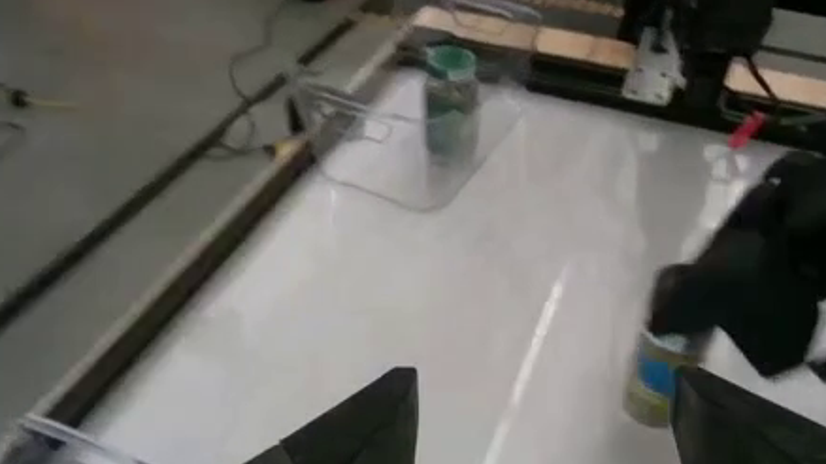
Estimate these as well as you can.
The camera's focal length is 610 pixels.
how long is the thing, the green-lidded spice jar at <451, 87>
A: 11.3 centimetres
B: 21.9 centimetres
A
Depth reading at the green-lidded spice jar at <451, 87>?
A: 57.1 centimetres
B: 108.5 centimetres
A
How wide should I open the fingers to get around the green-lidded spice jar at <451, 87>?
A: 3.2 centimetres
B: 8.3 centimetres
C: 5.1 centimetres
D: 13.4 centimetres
C
